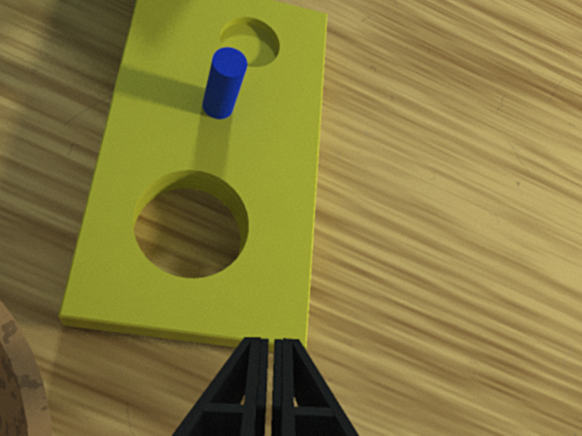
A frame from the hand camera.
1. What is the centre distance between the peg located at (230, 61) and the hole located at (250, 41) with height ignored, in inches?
1.1
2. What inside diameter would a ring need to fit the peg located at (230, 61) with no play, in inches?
0.4
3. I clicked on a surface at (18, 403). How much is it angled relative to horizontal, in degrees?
61
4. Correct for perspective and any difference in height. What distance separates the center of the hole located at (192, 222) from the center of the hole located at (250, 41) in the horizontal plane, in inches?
2.6
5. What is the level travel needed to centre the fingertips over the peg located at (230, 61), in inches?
3.1
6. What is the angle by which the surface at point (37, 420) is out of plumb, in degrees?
90
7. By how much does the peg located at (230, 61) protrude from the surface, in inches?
0.9
